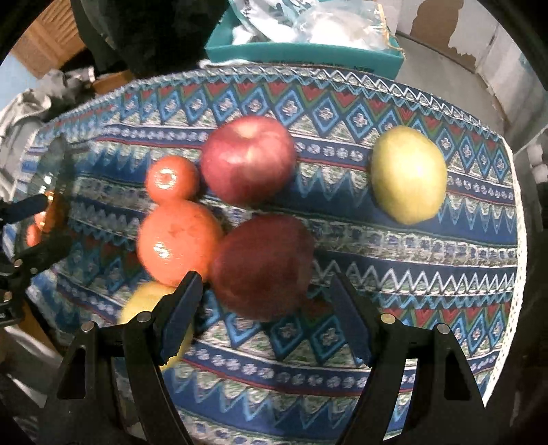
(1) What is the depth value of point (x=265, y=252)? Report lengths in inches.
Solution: 5 inches
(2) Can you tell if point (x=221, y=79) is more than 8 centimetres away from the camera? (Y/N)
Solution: Y
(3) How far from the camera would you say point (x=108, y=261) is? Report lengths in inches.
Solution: 7 inches
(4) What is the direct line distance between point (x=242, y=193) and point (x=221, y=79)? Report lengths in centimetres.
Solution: 16 centimetres
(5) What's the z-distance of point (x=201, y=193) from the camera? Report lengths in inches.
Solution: 8 inches
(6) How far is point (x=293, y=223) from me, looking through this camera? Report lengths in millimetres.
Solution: 134 millimetres
